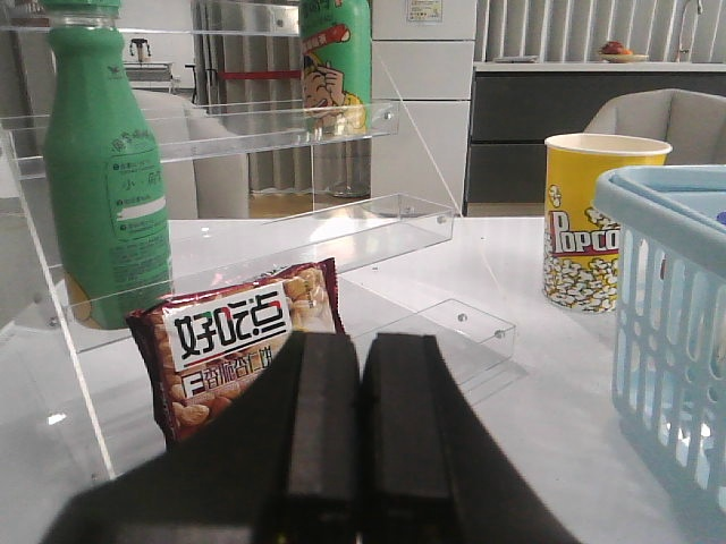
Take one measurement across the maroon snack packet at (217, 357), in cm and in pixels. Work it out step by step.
Real span ≈ 13.2 cm
Edges: (150, 377), (340, 322)
Span in pixels = sqrt((340 - 150)^2 + (377 - 322)^2) = 198 px
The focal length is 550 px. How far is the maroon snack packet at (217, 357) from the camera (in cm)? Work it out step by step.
Distance = focal length * real span / span in pixels = 550 * 13.2 / 198 = 36.7 cm
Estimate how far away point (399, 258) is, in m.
0.761
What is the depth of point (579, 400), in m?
0.455
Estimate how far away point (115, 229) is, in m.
0.335
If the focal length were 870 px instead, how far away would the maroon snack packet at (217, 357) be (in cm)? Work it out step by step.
Distance = focal length * real span / span in pixels = 870 * 13.2 / 198 = 58.0 cm
